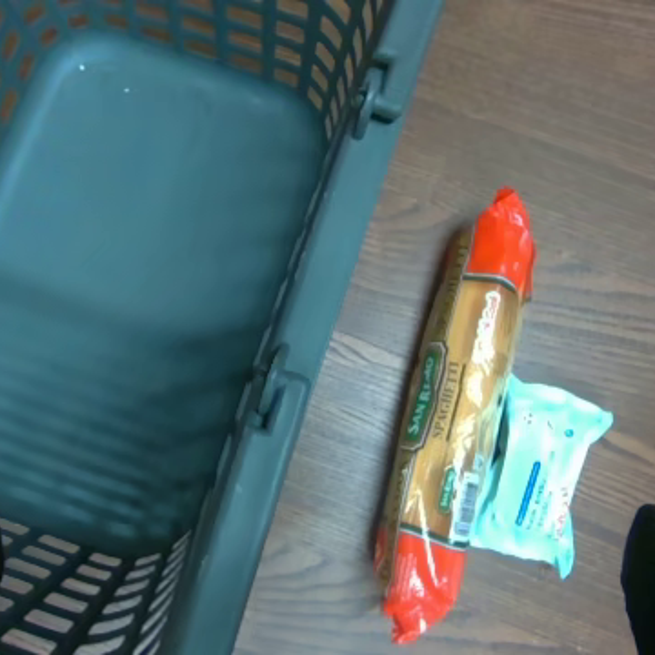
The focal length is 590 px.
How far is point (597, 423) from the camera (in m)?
0.425
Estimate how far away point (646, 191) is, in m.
0.489
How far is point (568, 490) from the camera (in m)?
0.415
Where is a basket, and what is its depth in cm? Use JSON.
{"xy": [51, 188], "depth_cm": 44.1}
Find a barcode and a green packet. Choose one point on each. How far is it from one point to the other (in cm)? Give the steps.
Barcode: at (472, 484), depth ≈ 39.0 cm
Green packet: at (552, 424), depth ≈ 42.4 cm
Difference in the image plane ≈ 7.6 cm
Depth difference = 42.4 - 39.0 = 3.4 cm
Distance = √(difference in the image plane² + depth difference²) = √(7.6² + 3.4²) = 8.3 cm
